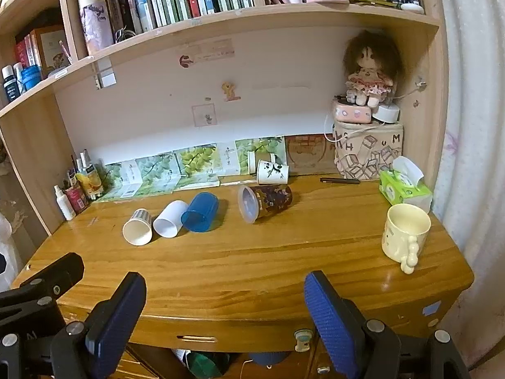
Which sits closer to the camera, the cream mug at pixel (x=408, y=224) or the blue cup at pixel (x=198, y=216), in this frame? The cream mug.
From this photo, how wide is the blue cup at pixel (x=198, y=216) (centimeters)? 6.5 centimeters.
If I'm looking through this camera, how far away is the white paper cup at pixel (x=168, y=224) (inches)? 22.9 inches.
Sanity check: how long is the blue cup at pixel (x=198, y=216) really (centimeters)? 10.3 centimeters.
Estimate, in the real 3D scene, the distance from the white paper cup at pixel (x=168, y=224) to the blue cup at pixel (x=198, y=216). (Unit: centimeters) 7.4 centimeters.
